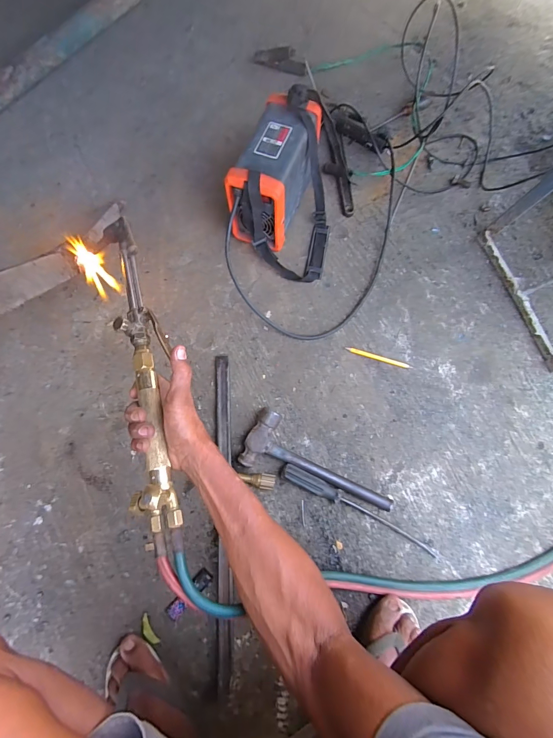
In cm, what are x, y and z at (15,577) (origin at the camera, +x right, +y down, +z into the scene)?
(-42.1, 33.5, 56.0)

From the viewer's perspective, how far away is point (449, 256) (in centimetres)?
72.5

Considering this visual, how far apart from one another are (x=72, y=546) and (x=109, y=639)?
153 millimetres

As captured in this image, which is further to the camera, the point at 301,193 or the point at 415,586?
the point at 301,193

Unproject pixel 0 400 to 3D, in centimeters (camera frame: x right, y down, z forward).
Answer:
(-51.7, 5.9, 65.1)

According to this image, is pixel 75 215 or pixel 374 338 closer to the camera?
pixel 374 338

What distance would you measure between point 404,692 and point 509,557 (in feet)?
1.41

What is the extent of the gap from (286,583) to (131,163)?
0.93 m

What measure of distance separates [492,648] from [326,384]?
0.45m

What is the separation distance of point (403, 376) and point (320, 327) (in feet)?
0.60

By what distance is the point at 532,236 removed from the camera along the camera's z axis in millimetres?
727

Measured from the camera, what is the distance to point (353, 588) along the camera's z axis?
554mm

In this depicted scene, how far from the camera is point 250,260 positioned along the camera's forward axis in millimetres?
737

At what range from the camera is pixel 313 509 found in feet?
1.96

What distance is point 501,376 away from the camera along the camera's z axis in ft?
2.15

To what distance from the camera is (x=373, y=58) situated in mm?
915

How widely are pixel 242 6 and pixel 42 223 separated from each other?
842mm

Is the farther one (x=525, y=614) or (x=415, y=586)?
(x=415, y=586)

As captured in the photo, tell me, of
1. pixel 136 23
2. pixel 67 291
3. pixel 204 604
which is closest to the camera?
pixel 204 604

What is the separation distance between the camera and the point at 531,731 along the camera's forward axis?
0.697 ft

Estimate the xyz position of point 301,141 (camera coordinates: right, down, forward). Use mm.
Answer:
(45, -412, 630)

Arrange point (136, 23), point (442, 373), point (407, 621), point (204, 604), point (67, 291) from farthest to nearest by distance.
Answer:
point (136, 23) → point (67, 291) → point (442, 373) → point (407, 621) → point (204, 604)

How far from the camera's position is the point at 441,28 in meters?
0.86
